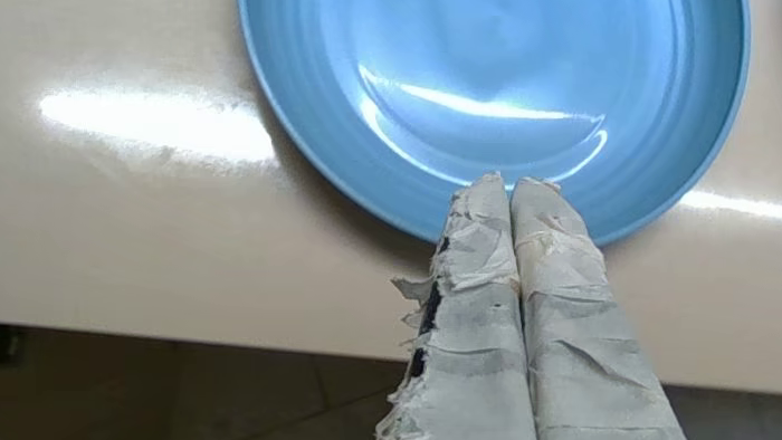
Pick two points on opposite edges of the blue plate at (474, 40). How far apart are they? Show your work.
Physical size: about 19.5 cm
Opposite edges: (246, 40), (747, 40)
Size in the image = 747 - 246 = 501 px
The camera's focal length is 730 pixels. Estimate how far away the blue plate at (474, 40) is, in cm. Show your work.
Depth = focal length * physical size / size in the image = 730 * 19.5 / 501 = 28.4 cm
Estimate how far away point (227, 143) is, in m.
0.26
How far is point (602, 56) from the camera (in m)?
0.30
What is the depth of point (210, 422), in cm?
102.0
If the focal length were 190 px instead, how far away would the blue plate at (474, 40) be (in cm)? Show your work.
Depth = focal length * physical size / size in the image = 190 * 19.5 / 501 = 7.4 cm
